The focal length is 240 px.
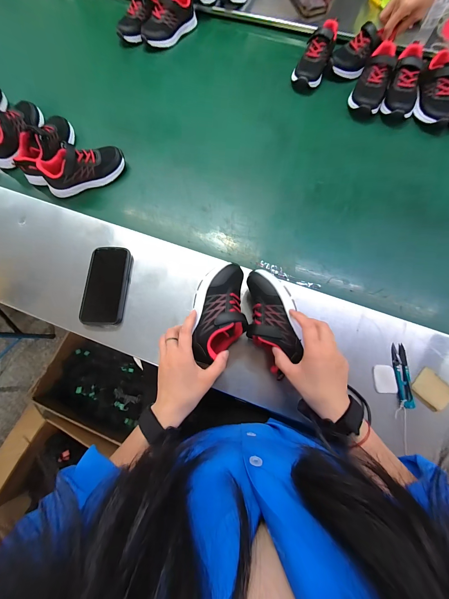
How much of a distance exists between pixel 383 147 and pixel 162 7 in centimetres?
71.9

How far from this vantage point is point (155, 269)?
50.8 centimetres

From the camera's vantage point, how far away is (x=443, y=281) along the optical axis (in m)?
0.488

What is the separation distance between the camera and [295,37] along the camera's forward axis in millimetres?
748

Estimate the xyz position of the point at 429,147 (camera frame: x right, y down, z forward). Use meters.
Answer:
(0.512, -0.380, 0.608)

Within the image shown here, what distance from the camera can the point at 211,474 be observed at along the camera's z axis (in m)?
0.205

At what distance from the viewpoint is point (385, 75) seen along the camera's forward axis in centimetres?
59.3

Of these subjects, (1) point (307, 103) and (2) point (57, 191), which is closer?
(2) point (57, 191)

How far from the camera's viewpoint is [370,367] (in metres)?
0.438

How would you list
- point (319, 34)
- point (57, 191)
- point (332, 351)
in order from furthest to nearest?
point (319, 34), point (57, 191), point (332, 351)

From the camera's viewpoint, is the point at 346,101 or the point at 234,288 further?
the point at 346,101

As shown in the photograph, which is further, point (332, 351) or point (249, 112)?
point (249, 112)

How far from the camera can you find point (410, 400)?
413mm

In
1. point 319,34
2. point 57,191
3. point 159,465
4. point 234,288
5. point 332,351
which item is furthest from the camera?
point 319,34

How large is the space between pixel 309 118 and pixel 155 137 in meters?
0.405

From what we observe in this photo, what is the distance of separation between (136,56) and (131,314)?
0.811 m

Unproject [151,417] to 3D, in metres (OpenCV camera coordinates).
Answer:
(-0.099, 0.162, 0.332)

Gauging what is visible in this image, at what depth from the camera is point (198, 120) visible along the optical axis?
628 mm

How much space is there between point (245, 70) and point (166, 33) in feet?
0.826

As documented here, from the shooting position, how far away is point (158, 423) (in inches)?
12.76

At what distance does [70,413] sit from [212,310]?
86.8cm

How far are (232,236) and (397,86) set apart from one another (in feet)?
1.843

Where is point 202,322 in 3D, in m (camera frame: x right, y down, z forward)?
(-0.036, 0.037, 0.395)
